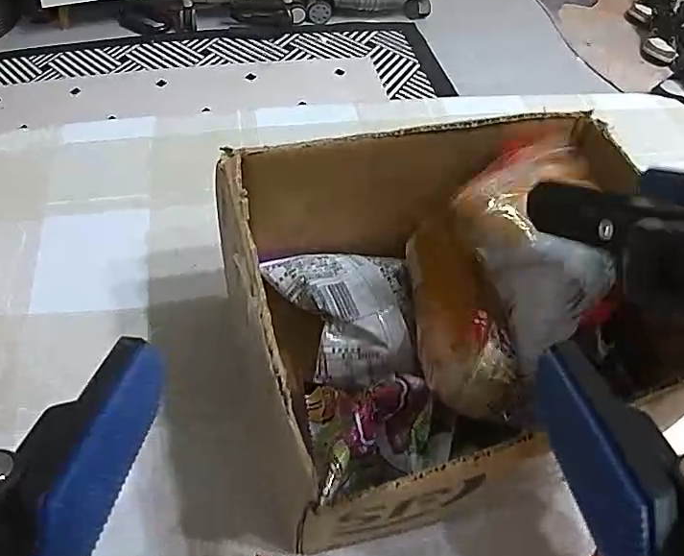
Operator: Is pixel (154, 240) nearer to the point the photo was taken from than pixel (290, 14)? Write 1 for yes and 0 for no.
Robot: 1
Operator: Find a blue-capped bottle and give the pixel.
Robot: I don't see a blue-capped bottle.
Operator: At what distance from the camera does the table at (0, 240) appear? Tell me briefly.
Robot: The table at (0, 240) is at a depth of 0.428 m.
